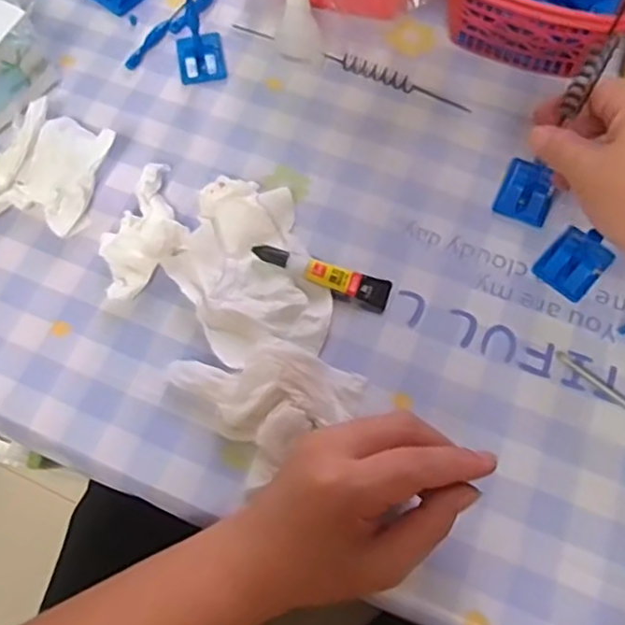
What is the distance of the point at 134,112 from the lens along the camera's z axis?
1.579ft

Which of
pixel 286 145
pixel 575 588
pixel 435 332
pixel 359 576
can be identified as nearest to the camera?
pixel 359 576

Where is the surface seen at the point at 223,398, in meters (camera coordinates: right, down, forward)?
(-0.050, 0.048, 0.383)

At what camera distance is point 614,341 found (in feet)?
1.36

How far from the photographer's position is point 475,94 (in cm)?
48.2

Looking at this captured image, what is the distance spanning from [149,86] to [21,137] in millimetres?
100

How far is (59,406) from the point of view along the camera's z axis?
0.40 meters

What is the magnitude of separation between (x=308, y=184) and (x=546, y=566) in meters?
0.27

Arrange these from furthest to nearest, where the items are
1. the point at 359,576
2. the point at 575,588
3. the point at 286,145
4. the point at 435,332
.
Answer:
1. the point at 286,145
2. the point at 435,332
3. the point at 575,588
4. the point at 359,576

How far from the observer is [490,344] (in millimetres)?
414

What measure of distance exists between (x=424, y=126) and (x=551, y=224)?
111 mm

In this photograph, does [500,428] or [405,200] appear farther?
[405,200]

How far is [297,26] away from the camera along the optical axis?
1.486ft

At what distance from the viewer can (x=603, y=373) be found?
0.41m

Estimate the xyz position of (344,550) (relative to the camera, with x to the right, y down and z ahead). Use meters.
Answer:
(0.014, 0.108, 0.318)

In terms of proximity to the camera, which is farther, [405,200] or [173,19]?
[173,19]

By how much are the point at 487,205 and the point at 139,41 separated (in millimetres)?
291

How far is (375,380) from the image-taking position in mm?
406

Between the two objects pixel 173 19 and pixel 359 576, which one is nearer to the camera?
pixel 359 576

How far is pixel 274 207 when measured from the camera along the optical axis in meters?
0.43

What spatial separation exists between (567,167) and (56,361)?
1.031 ft

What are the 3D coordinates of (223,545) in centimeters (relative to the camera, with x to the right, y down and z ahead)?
(-4.5, 11.5, 34.4)

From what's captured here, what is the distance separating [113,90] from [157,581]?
13.36 inches
